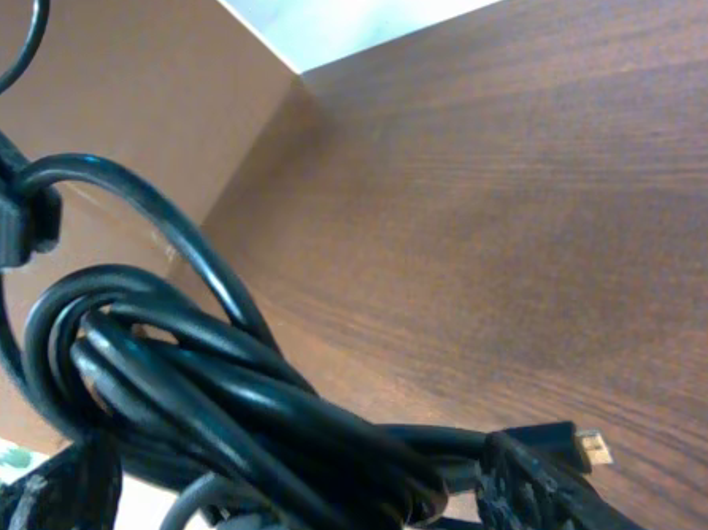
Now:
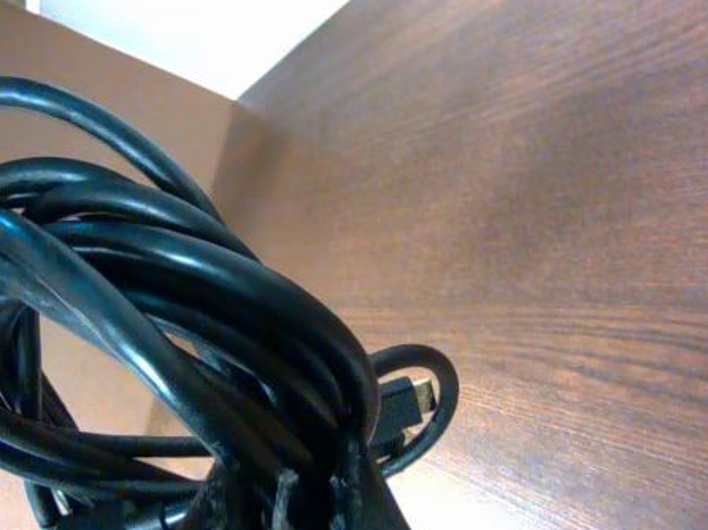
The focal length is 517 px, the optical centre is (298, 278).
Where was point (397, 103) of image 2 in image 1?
[470, 136]
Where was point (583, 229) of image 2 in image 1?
[628, 319]
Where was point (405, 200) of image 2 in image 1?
[451, 232]
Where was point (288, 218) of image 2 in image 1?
[322, 208]
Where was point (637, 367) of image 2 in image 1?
[644, 464]
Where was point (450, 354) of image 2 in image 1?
[455, 392]
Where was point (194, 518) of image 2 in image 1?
on the gripper
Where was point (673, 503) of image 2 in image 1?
out of view
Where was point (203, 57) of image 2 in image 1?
[284, 24]
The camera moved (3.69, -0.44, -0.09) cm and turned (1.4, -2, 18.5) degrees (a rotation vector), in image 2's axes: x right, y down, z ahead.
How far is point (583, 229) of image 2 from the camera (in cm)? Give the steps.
Match in image 1: (628, 319)
Lens distortion: small
With the camera's turn undone = (628, 319) rotated by (-1.4, 2, -18.5) degrees = (651, 220)
Shift in x = 651 - 583 = 68 px
Pixels from centre = 651 - 298 = 353 px
Depth = (focal length * move right - pixels from centre * move ahead) / shift = (517 * 3.69 - 353 * (-0.09)) / 68 = (1907.73 - (-31.77)) / 68 = 1939.5 / 68 = 28.5 cm
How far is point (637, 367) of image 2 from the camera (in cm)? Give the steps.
Match in image 1: (644, 464)
Lens distortion: small
With the camera's turn undone = (644, 464) rotated by (-1.4, 2, -18.5) degrees = (718, 356)
Shift in x = 718 - 637 = 81 px
Pixels from centre = 718 - 298 = 420 px
Depth = (focal length * move right - pixels from centre * move ahead) / shift = (517 * 3.69 - 420 * (-0.09)) / 81 = (1907.73 - (-37.8)) / 81 = 1945.53 / 81 = 24.0 cm
